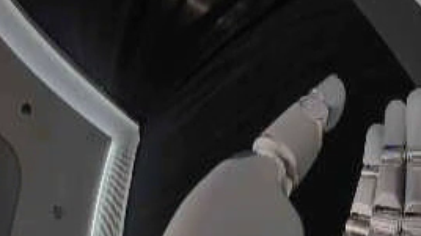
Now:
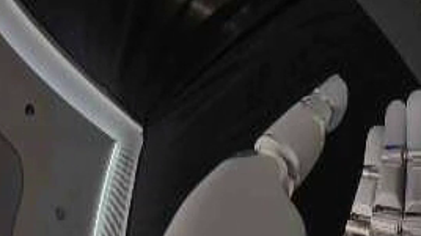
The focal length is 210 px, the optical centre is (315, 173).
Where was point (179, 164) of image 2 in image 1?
[176, 161]
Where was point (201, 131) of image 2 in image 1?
[198, 128]
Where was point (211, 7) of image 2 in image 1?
[207, 4]
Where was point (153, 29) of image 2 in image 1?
[149, 27]
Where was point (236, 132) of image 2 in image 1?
[233, 129]
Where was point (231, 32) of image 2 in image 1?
[227, 29]
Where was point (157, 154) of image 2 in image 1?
[154, 152]
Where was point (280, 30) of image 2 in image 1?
[276, 27]
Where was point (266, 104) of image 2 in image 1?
[261, 101]
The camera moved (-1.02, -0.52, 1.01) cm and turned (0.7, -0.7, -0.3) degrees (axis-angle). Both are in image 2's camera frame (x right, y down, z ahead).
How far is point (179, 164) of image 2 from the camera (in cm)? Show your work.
Same point in image 1: (176, 161)
Lens distortion: too large to triangulate
Depth by eye ≈ 117.8 cm
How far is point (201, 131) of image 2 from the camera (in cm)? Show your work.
Same point in image 1: (198, 128)
Lens distortion: too large to triangulate
Depth by eye ≈ 118.4 cm
